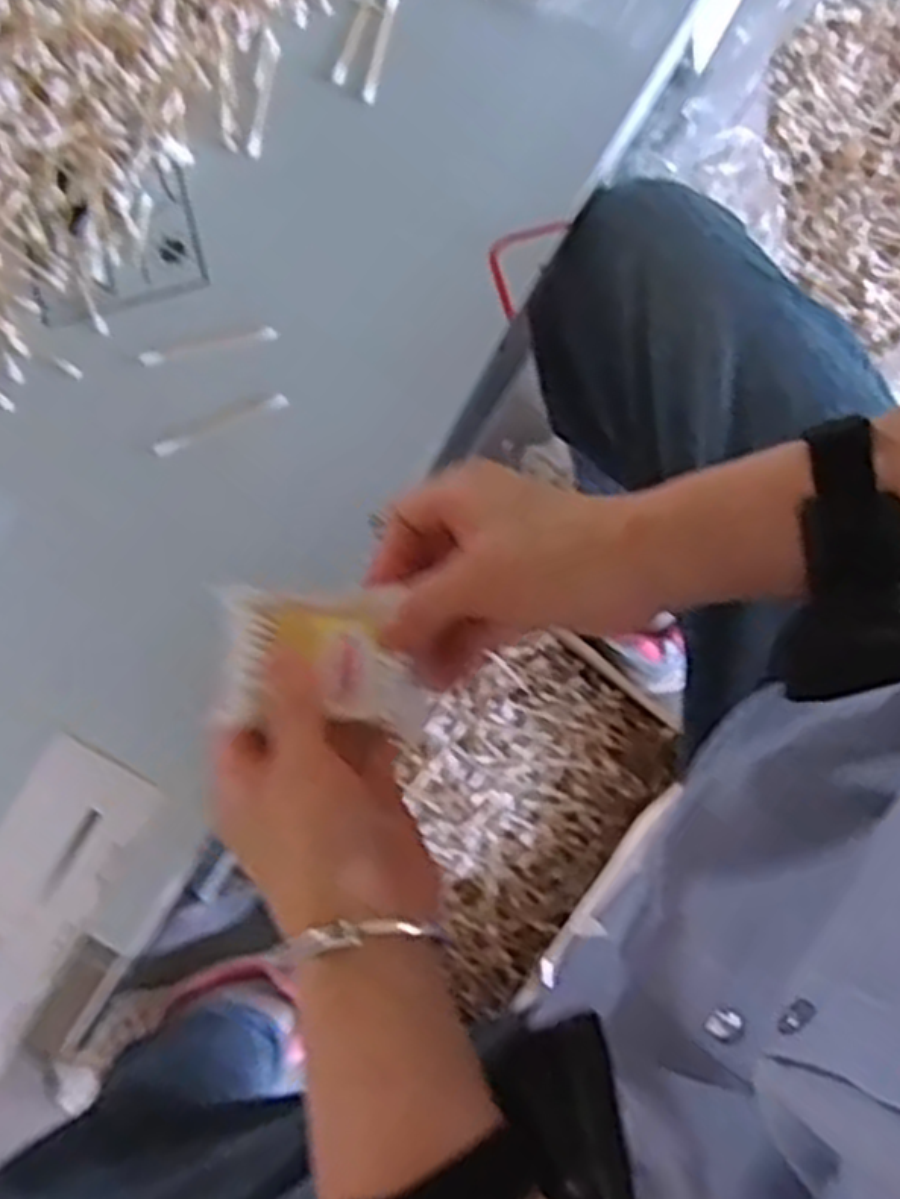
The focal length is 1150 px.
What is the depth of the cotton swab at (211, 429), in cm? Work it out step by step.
Opposite edges: (151, 452), (286, 396)
Real size ≈ 7.7 cm
Apparent size = √((286 − 151)² + (452 − 396)²) = 146 px
Depth = focal length × real size / apparent size = 1150 × 7.7 / 146 = 60.7 cm
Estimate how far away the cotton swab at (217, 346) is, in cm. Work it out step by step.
Opposite edges: (137, 360), (278, 333)
Real size ≈ 7.6 cm
Apparent size = √((278 − 137)² + (360 − 333)²) = 144 px
Depth = focal length × real size / apparent size = 1150 × 7.6 / 144 = 60.7 cm
